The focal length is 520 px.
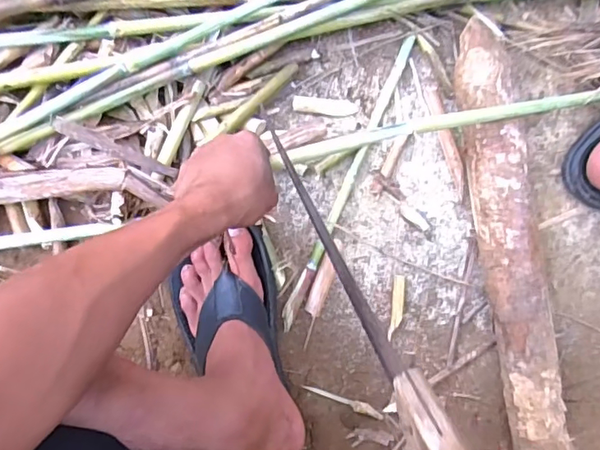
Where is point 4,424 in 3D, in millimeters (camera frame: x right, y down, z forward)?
(-142, 96, 251)

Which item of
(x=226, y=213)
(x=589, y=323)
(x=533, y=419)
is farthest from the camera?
(x=589, y=323)

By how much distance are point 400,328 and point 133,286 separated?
1.164ft

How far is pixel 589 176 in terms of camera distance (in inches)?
22.86

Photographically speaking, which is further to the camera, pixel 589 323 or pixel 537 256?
pixel 589 323

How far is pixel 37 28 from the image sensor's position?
1.809ft

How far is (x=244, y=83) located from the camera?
570 mm

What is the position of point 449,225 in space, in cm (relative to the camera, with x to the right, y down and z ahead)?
(17.1, 0.0, 59.8)

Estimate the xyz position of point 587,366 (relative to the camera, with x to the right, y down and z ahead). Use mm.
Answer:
(339, 167, 616)

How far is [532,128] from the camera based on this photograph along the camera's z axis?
1.989 feet

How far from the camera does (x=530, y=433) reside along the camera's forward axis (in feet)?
1.81

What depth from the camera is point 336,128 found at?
585mm

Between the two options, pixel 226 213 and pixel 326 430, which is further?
pixel 326 430

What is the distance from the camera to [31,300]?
27.9 cm

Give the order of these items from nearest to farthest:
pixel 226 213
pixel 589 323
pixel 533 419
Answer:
1. pixel 226 213
2. pixel 533 419
3. pixel 589 323

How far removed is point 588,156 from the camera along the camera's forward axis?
0.58 metres

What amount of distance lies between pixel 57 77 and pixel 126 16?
0.327 ft

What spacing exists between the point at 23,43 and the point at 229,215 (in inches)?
13.27

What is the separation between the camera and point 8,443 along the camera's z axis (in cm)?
25.5

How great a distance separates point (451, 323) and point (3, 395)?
0.47 meters

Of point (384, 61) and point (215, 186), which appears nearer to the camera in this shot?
point (215, 186)

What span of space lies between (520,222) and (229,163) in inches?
12.37

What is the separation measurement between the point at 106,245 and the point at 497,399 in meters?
0.48
